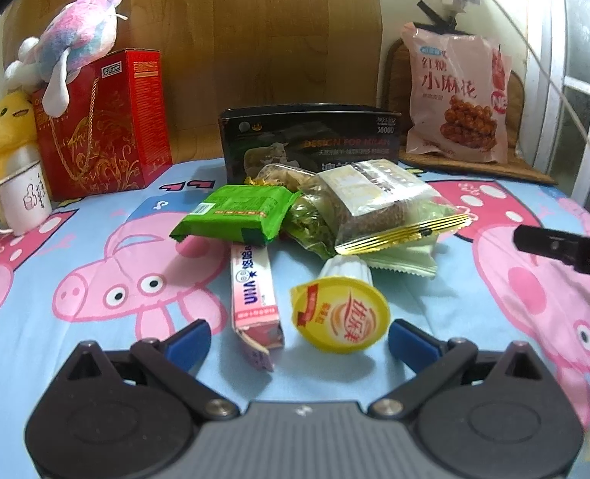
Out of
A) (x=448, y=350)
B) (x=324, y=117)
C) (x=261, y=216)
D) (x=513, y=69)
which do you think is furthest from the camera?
(x=513, y=69)

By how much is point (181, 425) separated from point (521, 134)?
0.761m

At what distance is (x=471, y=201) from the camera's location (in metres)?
0.264

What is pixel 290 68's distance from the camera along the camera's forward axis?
0.384 metres

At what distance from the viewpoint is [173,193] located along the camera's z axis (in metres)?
0.282

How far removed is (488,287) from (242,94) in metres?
0.414

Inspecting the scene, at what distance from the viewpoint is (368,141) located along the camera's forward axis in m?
0.280

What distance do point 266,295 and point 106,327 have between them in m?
0.096

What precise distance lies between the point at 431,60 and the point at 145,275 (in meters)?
0.464

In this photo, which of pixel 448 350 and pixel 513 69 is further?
pixel 513 69

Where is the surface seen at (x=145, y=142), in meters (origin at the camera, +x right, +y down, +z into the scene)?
(-0.202, -0.134, 0.332)

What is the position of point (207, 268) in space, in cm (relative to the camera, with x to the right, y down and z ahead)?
(-5.5, 1.8, 17.2)

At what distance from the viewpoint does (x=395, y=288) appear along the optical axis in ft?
0.504

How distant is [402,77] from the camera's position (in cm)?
39.8

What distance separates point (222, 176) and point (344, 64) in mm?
270

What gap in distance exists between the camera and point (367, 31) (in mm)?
351

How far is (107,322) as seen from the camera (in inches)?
5.02

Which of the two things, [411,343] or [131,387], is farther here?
[411,343]

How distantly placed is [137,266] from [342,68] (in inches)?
16.06

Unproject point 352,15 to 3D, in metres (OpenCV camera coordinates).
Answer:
(0.085, -0.352, 0.333)

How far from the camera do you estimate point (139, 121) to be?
310 millimetres

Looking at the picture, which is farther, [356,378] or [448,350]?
[356,378]

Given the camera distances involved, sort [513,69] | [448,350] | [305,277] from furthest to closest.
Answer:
1. [513,69]
2. [305,277]
3. [448,350]
